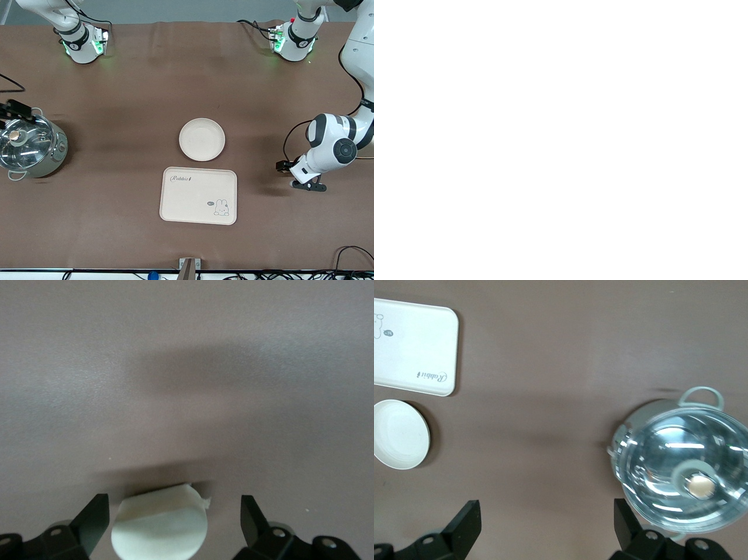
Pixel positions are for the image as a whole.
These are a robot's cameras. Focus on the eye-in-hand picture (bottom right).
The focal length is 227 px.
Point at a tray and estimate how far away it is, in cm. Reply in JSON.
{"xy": [413, 344], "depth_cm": 58.0}
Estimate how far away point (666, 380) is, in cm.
50.5
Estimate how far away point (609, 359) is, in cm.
51.6
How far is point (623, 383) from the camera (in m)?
0.521
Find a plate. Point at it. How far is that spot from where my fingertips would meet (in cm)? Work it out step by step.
Where the fingertips would meet: at (547, 503), depth ≈ 16.4 cm
Plate: at (400, 432), depth ≈ 64.1 cm
Forward = object depth - fingertip depth = 64.1 - 16.4 = 47.7 cm
Right of the fingertips ≈ -45.2 cm
Down from the fingertips ≈ -2.5 cm
Straight-line distance = √(forward² + right² + down²) = √(47.7² + (-45.2)² + (-2.5)²) = 65.8 cm
